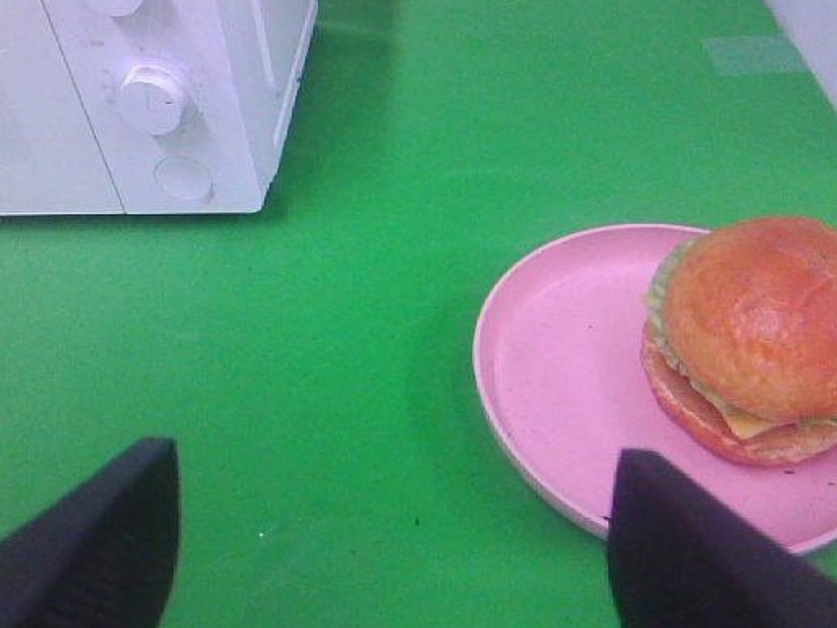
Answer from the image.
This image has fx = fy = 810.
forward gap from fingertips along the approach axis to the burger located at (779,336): 204 millimetres
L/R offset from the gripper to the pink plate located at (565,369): right 95 millimetres
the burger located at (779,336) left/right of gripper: right
